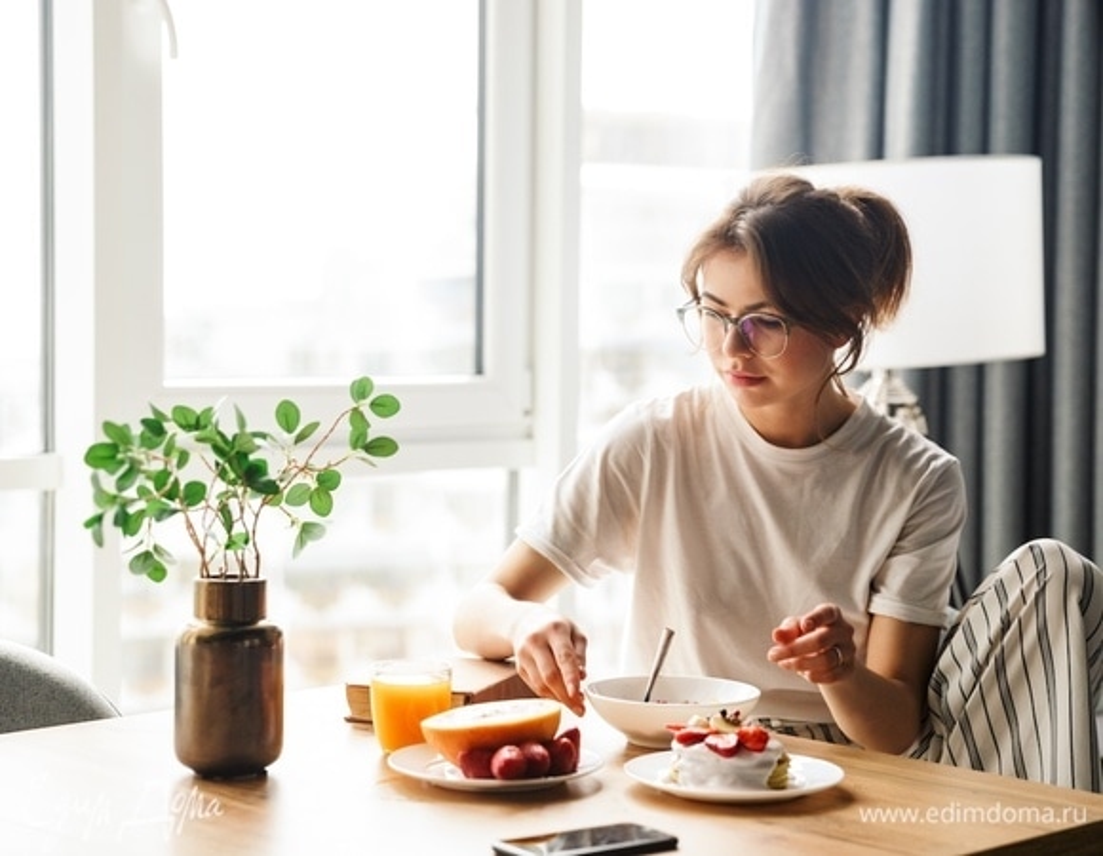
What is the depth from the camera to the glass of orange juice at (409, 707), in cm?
164.2
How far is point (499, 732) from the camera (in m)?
1.533
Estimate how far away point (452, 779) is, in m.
1.531
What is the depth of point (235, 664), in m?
1.527
